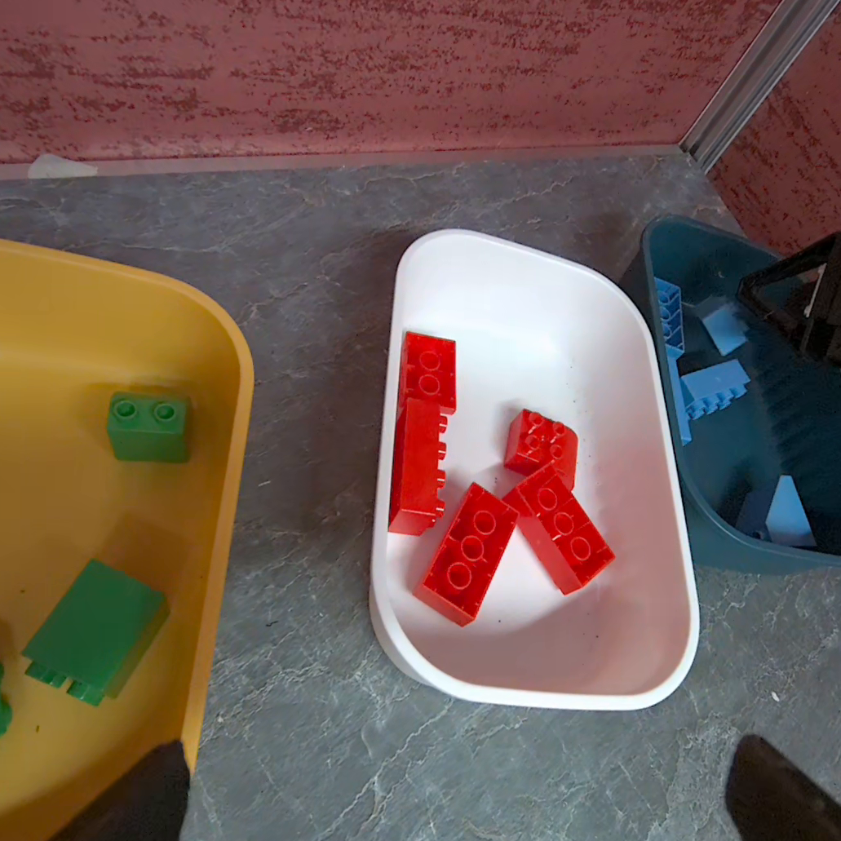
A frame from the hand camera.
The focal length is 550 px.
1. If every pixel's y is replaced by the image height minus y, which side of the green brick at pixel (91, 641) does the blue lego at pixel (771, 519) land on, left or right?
right
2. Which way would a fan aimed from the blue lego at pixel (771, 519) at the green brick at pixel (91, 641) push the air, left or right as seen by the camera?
left
